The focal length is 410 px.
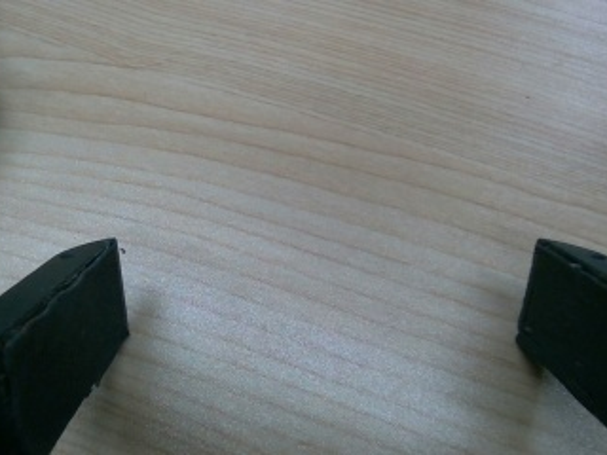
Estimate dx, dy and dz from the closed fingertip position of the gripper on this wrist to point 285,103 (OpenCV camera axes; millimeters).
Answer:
(-10, -45, 15)

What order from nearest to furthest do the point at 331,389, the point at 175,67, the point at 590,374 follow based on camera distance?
the point at 590,374
the point at 331,389
the point at 175,67

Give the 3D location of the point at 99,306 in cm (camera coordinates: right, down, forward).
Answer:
(-3.6, 1.4, 7.2)

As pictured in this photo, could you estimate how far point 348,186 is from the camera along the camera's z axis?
0.114 metres

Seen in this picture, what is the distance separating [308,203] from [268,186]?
12mm

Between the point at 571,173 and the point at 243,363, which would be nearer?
the point at 243,363

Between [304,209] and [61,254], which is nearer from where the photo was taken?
[61,254]

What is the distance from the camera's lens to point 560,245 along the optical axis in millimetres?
78

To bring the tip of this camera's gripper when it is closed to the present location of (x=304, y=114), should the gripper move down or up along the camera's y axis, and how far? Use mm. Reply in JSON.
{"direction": "up", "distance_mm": 41}

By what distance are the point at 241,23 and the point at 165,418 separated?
4.98 inches

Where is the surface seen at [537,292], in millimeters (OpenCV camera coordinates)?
(45, 12, 80)

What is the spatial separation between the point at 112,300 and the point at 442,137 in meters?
0.099

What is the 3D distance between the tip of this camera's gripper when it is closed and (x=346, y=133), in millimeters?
37

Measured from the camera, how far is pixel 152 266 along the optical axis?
0.333ft

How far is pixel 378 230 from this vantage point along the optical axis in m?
0.109

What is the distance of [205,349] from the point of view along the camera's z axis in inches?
3.66

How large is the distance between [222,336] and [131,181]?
2.02 inches

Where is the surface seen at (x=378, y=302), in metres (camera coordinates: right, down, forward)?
(0.018, 0.018, 0.100)

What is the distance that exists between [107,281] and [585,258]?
0.277ft

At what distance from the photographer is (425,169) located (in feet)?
0.387

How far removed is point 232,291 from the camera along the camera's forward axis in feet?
0.326

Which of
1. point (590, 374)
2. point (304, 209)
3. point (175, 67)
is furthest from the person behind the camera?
point (175, 67)

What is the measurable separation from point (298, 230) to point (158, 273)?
3.7 centimetres

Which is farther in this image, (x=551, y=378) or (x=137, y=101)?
(x=137, y=101)

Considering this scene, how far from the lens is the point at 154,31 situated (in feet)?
0.462

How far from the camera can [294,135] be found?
0.122m

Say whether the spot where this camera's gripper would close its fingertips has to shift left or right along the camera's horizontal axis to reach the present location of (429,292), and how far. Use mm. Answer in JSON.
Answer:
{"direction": "right", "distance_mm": 27}
